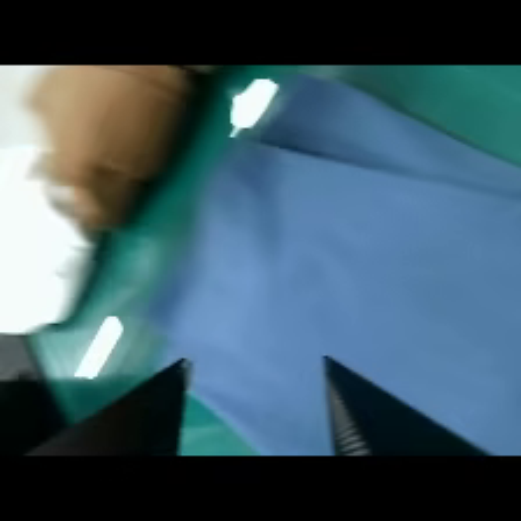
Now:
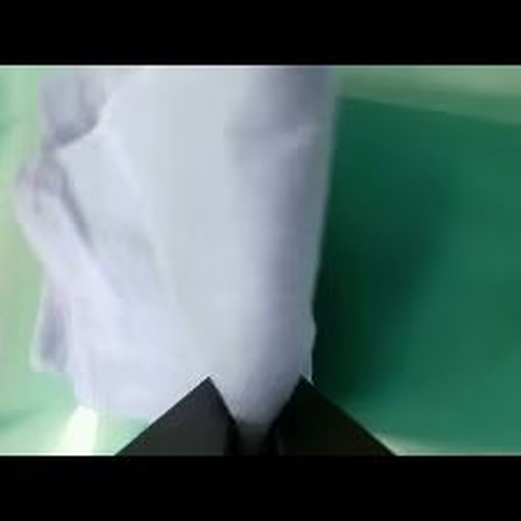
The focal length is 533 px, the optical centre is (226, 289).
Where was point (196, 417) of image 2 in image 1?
on the gripper
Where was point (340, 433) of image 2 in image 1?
on the gripper
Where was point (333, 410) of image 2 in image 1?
on the gripper
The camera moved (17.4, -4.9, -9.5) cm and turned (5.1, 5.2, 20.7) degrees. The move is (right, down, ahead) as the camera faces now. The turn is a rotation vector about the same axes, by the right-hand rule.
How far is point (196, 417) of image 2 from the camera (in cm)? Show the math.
In image 1: it moves with the camera, so can't triangulate
Depth ~ 12.2 cm
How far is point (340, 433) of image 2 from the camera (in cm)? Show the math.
In image 1: it moves with the camera, so can't triangulate
Depth ~ 11.4 cm
